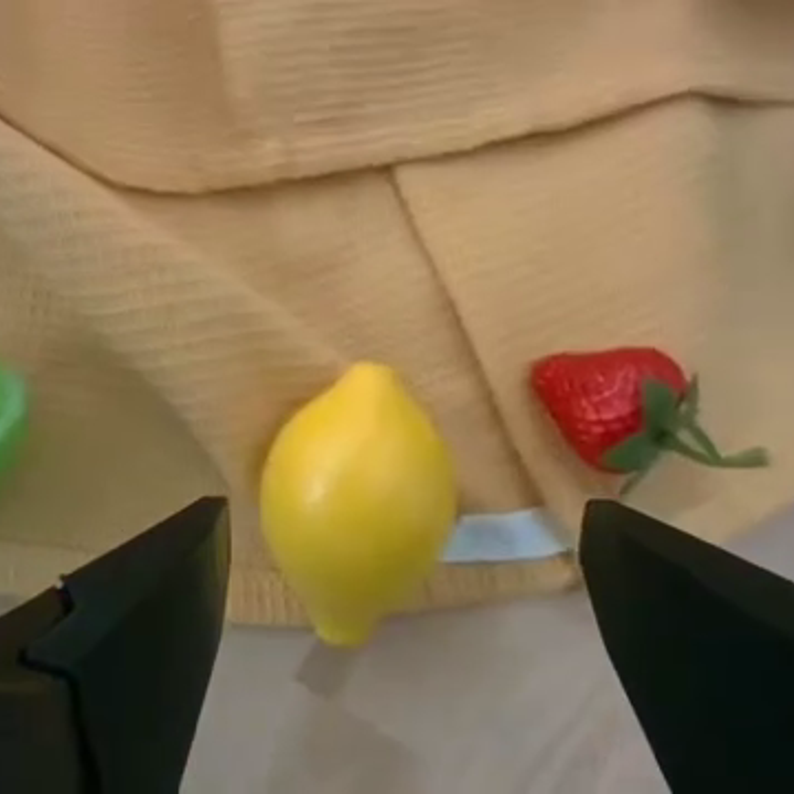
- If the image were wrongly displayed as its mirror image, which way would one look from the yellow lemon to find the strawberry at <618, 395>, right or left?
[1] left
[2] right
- 1
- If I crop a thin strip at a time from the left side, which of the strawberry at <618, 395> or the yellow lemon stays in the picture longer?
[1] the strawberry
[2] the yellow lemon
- 1
